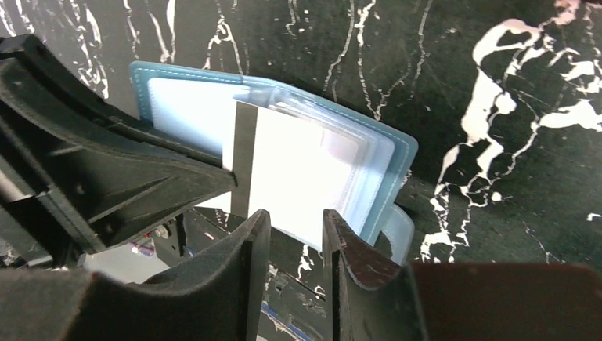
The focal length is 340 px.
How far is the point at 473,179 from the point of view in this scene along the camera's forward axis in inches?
6.09

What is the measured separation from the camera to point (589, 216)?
0.437 feet

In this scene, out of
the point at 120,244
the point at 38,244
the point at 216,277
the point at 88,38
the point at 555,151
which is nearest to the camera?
the point at 216,277

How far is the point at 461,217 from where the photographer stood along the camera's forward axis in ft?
0.545

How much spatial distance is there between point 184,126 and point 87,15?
17.1cm

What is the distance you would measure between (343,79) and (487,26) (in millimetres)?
67

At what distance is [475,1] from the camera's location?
125 mm

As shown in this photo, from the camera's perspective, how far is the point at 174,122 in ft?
0.629

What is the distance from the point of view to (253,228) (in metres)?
0.115

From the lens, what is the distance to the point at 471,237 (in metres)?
0.168

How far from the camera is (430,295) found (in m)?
0.031

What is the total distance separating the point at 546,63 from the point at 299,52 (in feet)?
0.361

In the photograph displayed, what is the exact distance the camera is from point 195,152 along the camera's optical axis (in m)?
0.199

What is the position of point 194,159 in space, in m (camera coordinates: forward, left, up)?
(0.198, 0.062, 0.006)

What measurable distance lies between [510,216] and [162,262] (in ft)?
1.313

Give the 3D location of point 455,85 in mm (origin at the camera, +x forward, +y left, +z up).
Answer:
(142, -65, 36)

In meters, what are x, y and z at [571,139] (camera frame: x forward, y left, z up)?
(0.126, -0.104, 0.012)

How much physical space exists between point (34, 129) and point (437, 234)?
19.6 centimetres

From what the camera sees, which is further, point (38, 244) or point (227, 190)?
point (227, 190)

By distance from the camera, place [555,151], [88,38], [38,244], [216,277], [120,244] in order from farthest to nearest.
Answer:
[88,38] → [120,244] → [38,244] → [555,151] → [216,277]

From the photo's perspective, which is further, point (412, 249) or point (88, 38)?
point (88, 38)

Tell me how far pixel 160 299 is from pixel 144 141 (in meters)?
0.160

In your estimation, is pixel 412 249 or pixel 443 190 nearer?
pixel 443 190
